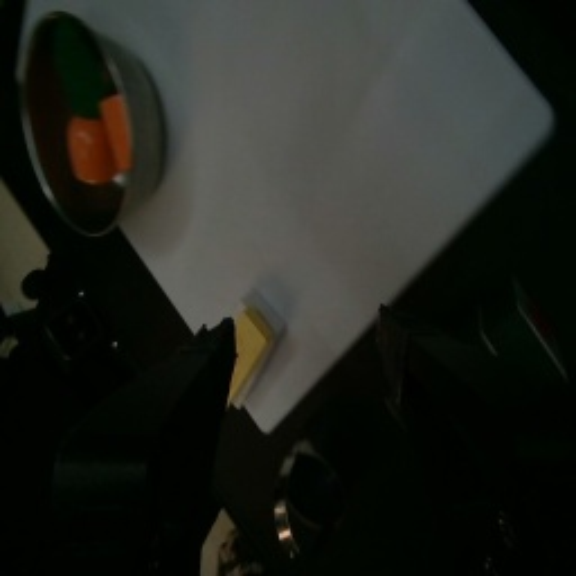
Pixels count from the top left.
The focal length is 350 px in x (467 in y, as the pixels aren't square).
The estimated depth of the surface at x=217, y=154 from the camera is 26.4 centimetres.
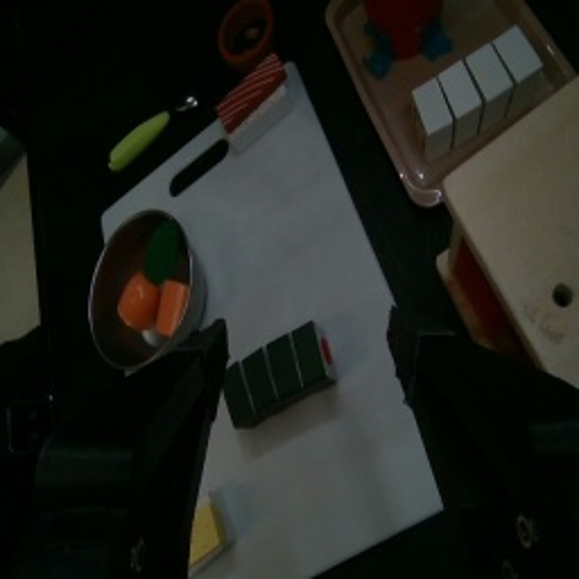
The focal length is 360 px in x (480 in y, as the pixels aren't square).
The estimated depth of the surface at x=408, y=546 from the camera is 25.5 centimetres.
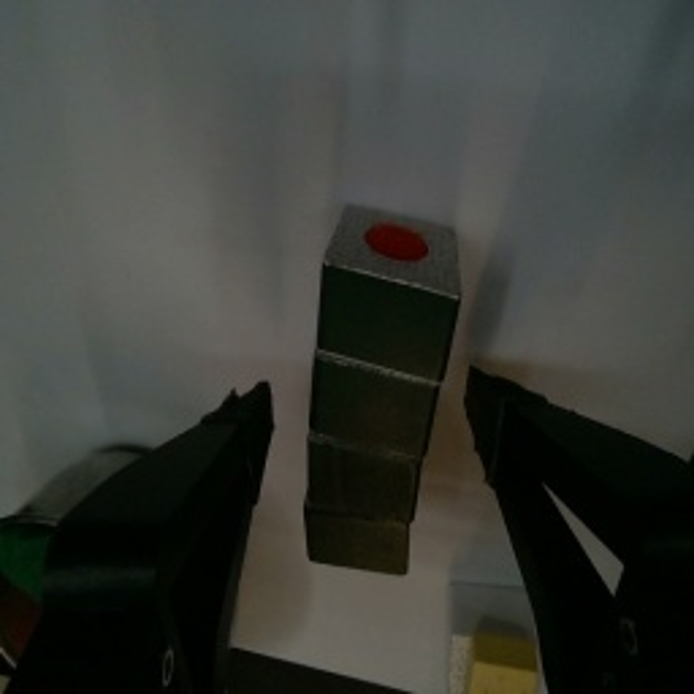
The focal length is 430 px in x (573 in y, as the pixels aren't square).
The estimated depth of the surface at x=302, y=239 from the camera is 15.6 centimetres.
